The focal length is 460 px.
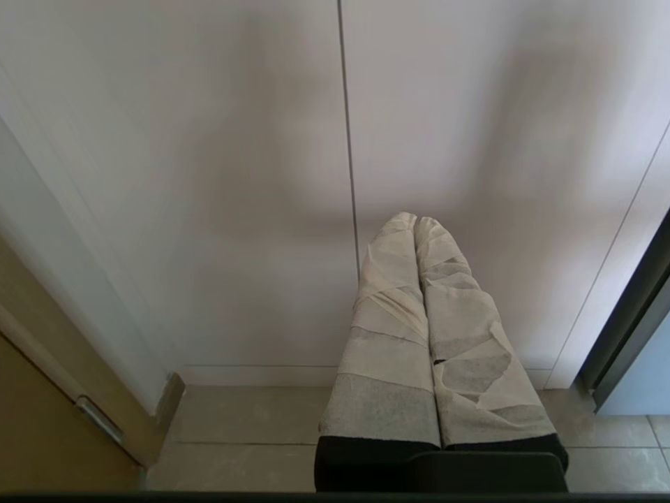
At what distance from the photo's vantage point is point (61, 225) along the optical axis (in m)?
0.72

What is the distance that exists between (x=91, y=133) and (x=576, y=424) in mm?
1134

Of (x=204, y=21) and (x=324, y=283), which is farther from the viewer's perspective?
(x=324, y=283)

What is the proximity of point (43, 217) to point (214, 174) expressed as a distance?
0.810 ft

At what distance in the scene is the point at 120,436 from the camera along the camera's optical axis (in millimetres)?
824

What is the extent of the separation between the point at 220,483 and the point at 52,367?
1.489 feet

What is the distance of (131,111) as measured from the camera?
621mm

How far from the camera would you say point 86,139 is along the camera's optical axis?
653 millimetres

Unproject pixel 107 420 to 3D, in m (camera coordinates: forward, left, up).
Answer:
(0.788, 0.378, -0.283)

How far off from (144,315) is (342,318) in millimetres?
392

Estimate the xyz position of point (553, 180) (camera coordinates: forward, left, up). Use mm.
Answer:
(665, -334, 108)

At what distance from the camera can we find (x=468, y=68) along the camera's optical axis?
0.56 metres

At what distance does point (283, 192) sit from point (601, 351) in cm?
80.6

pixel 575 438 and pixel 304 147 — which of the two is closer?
pixel 304 147

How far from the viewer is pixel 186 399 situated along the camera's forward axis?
108.5cm

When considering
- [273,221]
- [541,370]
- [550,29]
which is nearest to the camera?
[550,29]

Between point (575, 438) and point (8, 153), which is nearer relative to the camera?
point (8, 153)

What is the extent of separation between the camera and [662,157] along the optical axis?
2.056ft

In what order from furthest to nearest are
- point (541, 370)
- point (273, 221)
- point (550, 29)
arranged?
point (541, 370)
point (273, 221)
point (550, 29)

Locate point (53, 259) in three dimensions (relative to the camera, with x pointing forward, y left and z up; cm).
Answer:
(69.3, 40.7, -1.2)

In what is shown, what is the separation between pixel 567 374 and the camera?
1.04 metres

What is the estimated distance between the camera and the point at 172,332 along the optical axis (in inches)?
38.20

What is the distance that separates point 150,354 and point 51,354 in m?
0.33
